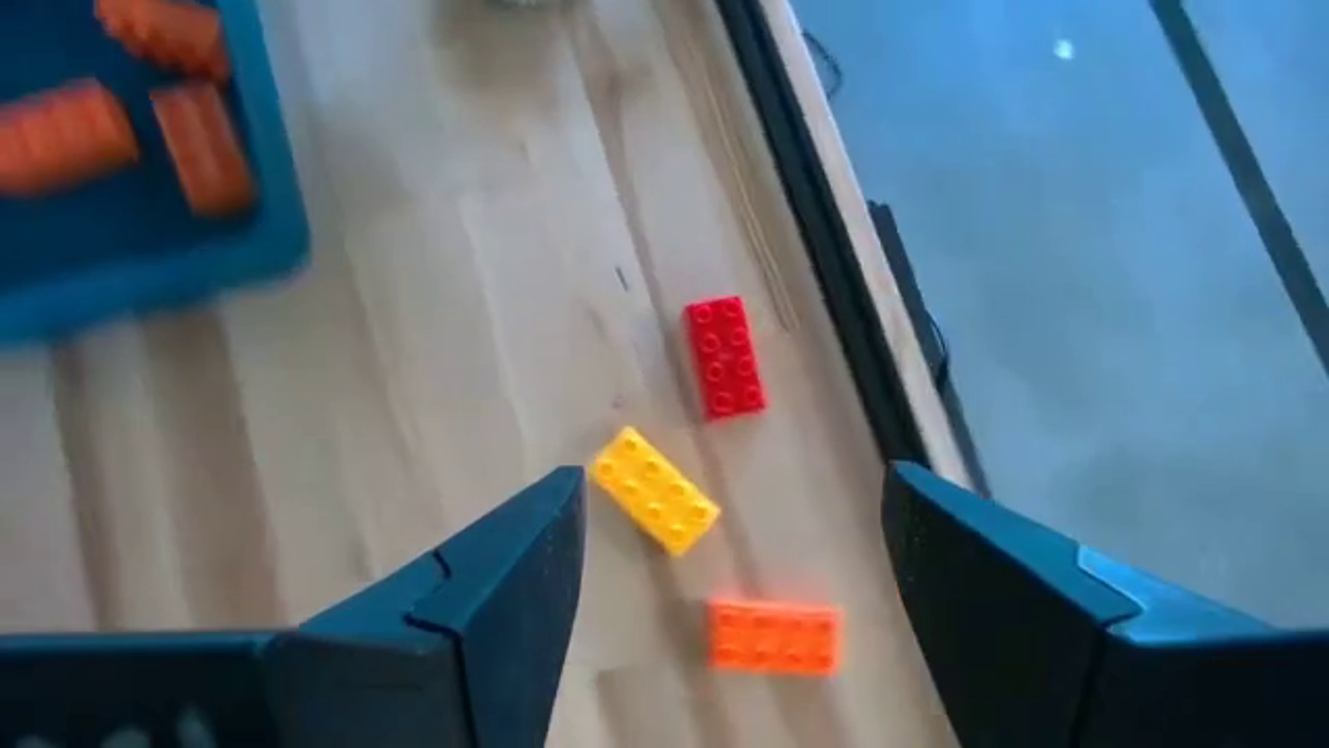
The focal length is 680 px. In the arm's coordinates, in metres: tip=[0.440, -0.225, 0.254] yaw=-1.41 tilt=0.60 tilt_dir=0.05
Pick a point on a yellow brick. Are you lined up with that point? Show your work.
Yellow brick: at (671, 510)
Where the gripper would land if lowered vertically: (663, 523)
Gap right in the picture: about 0.004 m
Gap up in the picture: about 0.006 m
Picture right, in the arm's axes = (cos(yaw), sin(yaw)) = (cos(-1.41), sin(-1.41)) = (0.160, -0.987)
Picture up, in the arm's axes = (-sin(yaw), cos(yaw)) = (0.987, 0.160)
Move = gap right * picture right + gap up * picture up = 0.004 * (0.160, -0.987) + 0.006 * (0.987, 0.160) = (0.007, -0.003) m
Target = tip + move = (0.440, -0.225) + (0.007, -0.003) = (0.447, -0.228) m
Distance to move = sqrt(0.007^2 + (-0.003)^2) = 0.008 m
Lined up (within 0.02 m)? 0.008 < 0.02, so yes
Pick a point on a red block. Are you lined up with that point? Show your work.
Red block: at (717, 318)
Where the gripper would land if lowered vertically: (663, 523)
Gap right in the picture: about 0.028 m
Gap up in the picture: about 0.108 m
Picture right, in the arm's axes = (cos(yaw), sin(yaw)) = (cos(-1.41), sin(-1.41)) = (0.160, -0.987)
Picture up, in the arm's axes = (-sin(yaw), cos(yaw)) = (0.987, 0.160)
Move = gap right * picture right + gap up * picture up = 0.028 * (0.160, -0.987) + 0.108 * (0.987, 0.160) = (0.111, -0.010) m
Target = tip + move = (0.440, -0.225) + (0.111, -0.010) = (0.551, -0.235) m
Distance to move = sqrt(0.111^2 + (-0.010)^2) = 0.111 m
Lined up (within 0.02 m)? 0.111 >= 0.02, so no
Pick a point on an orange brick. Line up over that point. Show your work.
Orange brick: at (773, 636)
Where the gripper would land if lowered vertically: (663, 523)
Gap right in the picture: about 0.056 m
Gap up in the picture: about -0.055 m
Picture right, in the arm's axes = (cos(yaw), sin(yaw)) = (cos(-1.41), sin(-1.41)) = (0.160, -0.987)
Picture up, in the arm's axes = (-sin(yaw), cos(yaw)) = (0.987, 0.160)
Move = gap right * picture right + gap up * picture up = 0.056 * (0.160, -0.987) + (-0.055) * (0.987, 0.160) = (-0.045, -0.064) m
Target = tip + move = (0.440, -0.225) + (-0.045, -0.064) = (0.395, -0.289) m
Distance to move = sqrt((-0.045)^2 + (-0.064)^2) = 0.078 m
Lined up already (within 0.02 m)? 0.078 >= 0.02, so no
